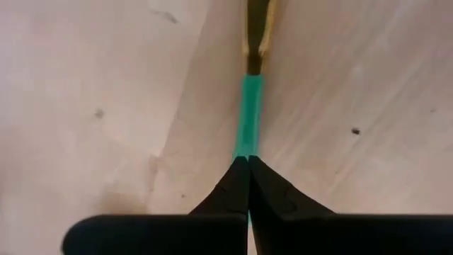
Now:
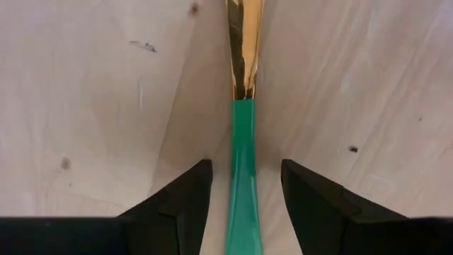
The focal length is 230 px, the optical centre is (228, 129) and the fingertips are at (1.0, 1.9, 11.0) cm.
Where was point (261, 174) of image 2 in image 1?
[265, 141]
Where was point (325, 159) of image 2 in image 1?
[326, 137]
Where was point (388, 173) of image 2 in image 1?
[386, 158]
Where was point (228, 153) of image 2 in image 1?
[236, 120]
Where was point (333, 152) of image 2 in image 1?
[335, 132]
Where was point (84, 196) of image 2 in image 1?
[112, 139]
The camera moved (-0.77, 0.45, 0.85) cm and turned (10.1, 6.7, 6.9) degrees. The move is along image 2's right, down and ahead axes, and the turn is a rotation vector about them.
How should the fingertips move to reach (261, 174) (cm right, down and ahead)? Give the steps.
Match in image 1: (265, 141)
Lens distortion: small
With the camera's turn undone = (265, 141) rotated by (-10.1, -6.7, -6.9) degrees = (242, 179)
Disparity in x = 242 − 261 = -19 px
Pixels from centre = 242 − 228 = 14 px
Depth = (focal length × move right − pixels from centre × move ahead) ÷ disparity = (230 × (-0.77) − 14 × 0.85) ÷ (-19) = (-177.1 − 11.9) ÷ (-19) = -189 ÷ (-19) = 9.9 cm
Right of the camera = (x − centre x) × depth ÷ focal length = (261 − 228) × 9.9 ÷ 230 = 1.4 cm
Down from the camera = (y − centre y) × depth ÷ focal length = (174 − 129) × 9.9 ÷ 230 = 1.9 cm
Offset = (right, down, depth) − fingertips = (1.4, 1.9, 9.9) − (1.0, 1.9, 11.0) = (0.4, 0.0, -1.1) cm
Between the fingers? yes
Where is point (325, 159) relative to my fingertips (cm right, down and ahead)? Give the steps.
Match in image 1: (326, 137)
Lens distortion: small
With the camera's turn undone = (326, 137) rotated by (-10.1, -6.7, -6.9) degrees = (300, 167)
Disparity in x = 300 − 325 = -25 px
Pixels from centre = 300 − 228 = 72 px
Depth = (focal length × move right − pixels from centre × move ahead) ÷ disparity = (230 × (-0.77) − 72 × 0.85) ÷ (-25) = (-177.1 − 61.2) ÷ (-25) = -238.3 ÷ (-25) = 9.5 cm
Right of the camera = (x − centre x) × depth ÷ focal length = (325 − 228) × 9.5 ÷ 230 = 4.0 cm
Down from the camera = (y − centre y) × depth ÷ focal length = (159 − 129) × 9.5 ÷ 230 = 1.2 cm
Offset = (right, down, depth) − fingertips = (4.0, 1.2, 9.5) − (1.0, 1.9, 11.0) = (3.0, -0.7, -1.5) cm
Between the fingers? maybe
